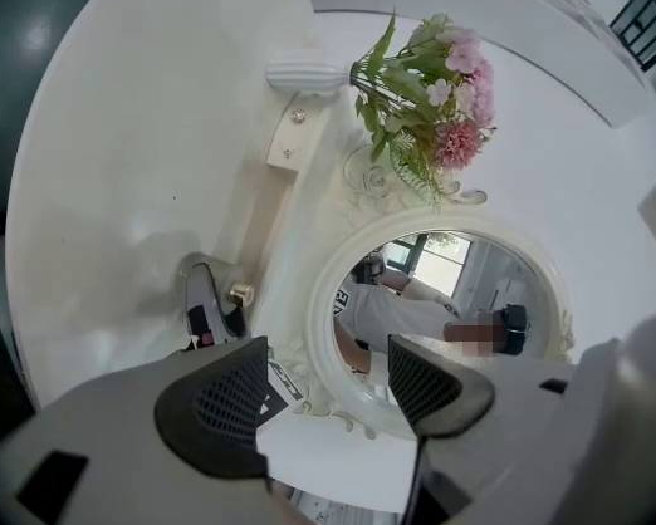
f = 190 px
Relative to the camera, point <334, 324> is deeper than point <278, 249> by 11.4 centimetres.
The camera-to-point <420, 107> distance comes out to 15.2 centimetres.
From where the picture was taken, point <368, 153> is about 34.1 centimetres away.
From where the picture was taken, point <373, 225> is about 34.8 centimetres away.
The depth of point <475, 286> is 35.3 centimetres.
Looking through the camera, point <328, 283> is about 37.0 centimetres away.
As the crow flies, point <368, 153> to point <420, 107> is 19.8 centimetres.
